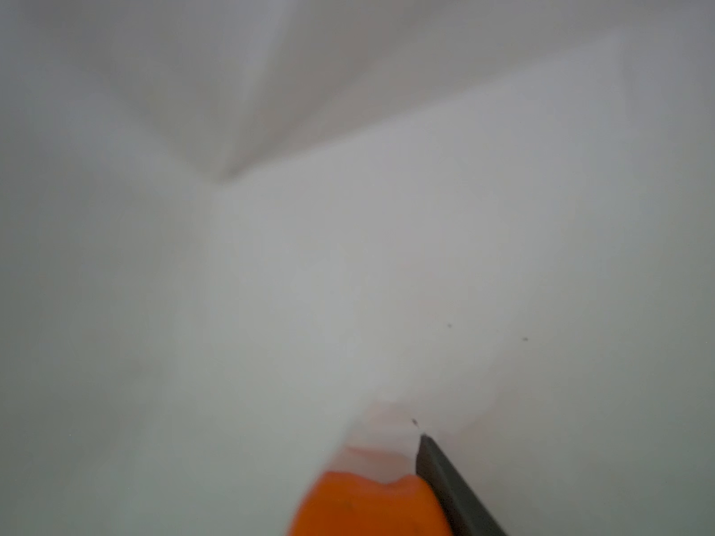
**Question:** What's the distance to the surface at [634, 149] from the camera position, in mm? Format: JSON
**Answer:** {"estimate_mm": 174}

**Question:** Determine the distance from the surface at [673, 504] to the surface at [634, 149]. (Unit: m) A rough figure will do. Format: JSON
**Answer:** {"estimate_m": 0.15}

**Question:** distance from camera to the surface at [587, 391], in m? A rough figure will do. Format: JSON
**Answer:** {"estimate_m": 0.12}

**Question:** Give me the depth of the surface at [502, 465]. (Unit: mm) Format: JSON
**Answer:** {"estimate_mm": 110}

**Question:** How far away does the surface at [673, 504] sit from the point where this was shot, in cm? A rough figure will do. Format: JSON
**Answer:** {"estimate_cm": 10}

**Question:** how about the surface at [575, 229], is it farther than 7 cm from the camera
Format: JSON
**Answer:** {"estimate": true}

